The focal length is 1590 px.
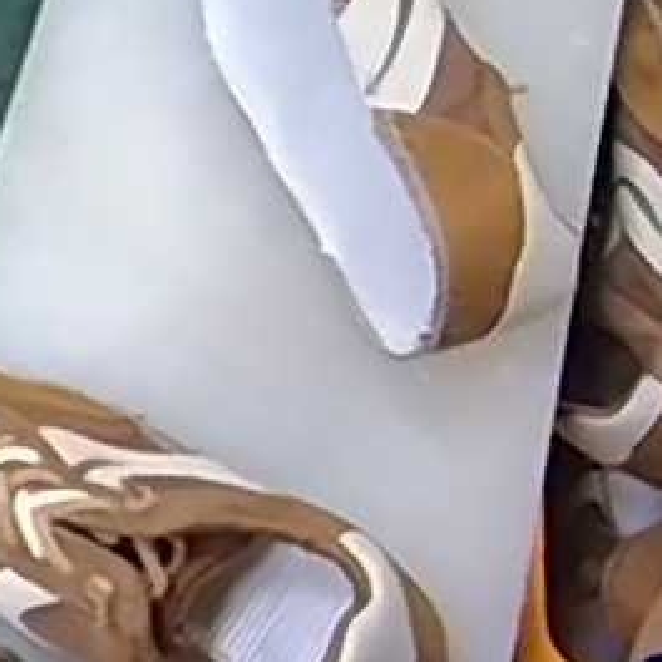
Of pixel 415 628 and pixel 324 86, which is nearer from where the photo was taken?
pixel 415 628

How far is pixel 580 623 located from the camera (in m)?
0.790

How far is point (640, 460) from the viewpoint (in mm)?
731

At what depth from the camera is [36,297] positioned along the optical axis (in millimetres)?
651

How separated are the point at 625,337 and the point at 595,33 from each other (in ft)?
0.460

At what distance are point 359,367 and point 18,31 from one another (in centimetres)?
23.0

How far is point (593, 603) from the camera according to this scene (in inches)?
31.07

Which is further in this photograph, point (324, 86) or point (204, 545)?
point (324, 86)

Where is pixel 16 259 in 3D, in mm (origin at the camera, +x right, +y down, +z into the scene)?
(-126, -28, 653)

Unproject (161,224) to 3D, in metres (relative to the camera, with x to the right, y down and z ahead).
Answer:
(-0.067, -0.043, 0.648)

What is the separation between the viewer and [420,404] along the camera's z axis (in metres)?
0.616

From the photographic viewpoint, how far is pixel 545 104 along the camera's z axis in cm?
70.4

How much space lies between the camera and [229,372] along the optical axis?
0.636m

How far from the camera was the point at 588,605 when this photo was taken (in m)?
0.792

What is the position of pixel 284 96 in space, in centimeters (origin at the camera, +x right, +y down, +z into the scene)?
(-1.8, -9.1, 62.2)

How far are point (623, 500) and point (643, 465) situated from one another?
0.215 ft

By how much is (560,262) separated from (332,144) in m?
0.096

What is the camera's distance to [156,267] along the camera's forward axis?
25.34 inches

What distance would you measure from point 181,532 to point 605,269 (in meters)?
0.293

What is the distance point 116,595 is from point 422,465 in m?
0.144
